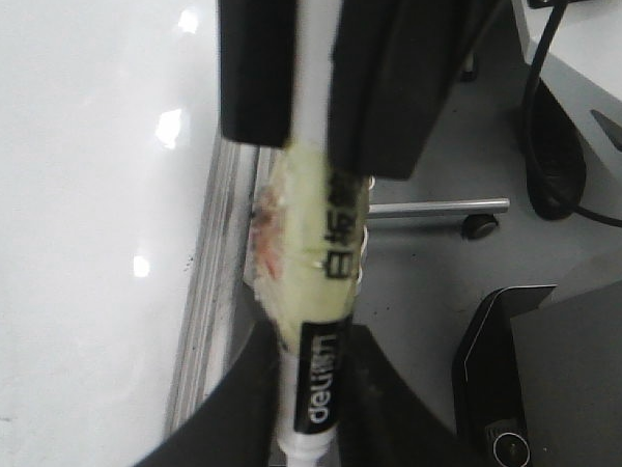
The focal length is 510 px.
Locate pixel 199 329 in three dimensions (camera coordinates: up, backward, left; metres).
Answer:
(-0.034, -0.185, 0.040)

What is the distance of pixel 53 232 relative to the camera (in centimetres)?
20.0

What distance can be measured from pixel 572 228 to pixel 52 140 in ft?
3.538

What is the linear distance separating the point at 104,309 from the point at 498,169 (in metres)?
1.100

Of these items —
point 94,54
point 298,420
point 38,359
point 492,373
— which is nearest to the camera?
point 298,420

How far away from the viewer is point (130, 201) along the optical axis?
0.707ft

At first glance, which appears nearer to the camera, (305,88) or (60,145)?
(305,88)

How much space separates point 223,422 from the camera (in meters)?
0.075

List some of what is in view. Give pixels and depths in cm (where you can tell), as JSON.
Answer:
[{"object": "black box", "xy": [518, 403]}, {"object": "marker", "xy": [317, 340], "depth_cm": 9.6}, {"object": "caster", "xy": [482, 224], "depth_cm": 109.8}]

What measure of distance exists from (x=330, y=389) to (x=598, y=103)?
33.7 cm

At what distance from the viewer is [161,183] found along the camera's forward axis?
0.220 m

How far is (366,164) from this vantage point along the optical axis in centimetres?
8.4

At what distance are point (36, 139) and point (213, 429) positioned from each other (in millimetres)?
180

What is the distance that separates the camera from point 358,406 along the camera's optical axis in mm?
85

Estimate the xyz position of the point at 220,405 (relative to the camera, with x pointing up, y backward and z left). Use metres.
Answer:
(-0.026, -0.080, 0.014)

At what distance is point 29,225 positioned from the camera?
0.647 ft

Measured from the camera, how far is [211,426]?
0.074 metres

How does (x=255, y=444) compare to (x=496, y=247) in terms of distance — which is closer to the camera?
(x=255, y=444)
